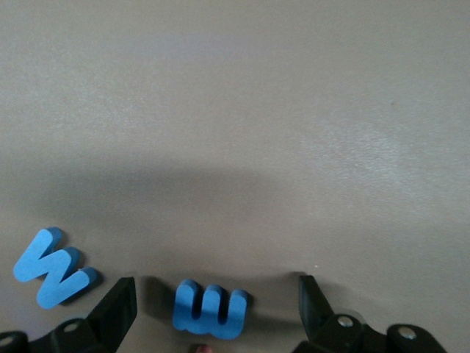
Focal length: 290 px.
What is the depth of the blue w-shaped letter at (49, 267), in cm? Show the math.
True span ~ 3.5 cm
Opposite edges: (30, 245), (73, 294)
Span in the image = sqrt((73 - 30)**2 + (294 - 245)**2) = 65 px
Distance = focal length * true span / span in the image = 290 * 3.5 / 65 = 15.6 cm
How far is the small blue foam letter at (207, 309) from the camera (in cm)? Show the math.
True span ~ 3.6 cm
Opposite edges: (175, 303), (244, 317)
Span in the image = sqrt((244 - 175)**2 + (317 - 303)**2) = 70 px
Distance = focal length * true span / span in the image = 290 * 3.6 / 70 = 14.9 cm
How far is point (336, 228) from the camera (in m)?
0.147
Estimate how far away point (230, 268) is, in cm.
15.1
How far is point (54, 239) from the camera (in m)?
0.152
